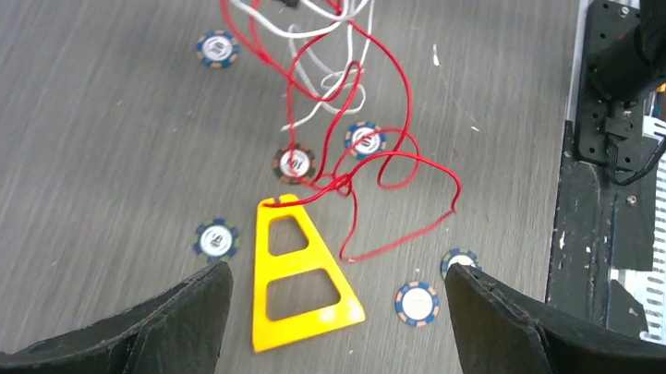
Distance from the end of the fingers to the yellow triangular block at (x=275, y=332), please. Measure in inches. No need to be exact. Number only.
8
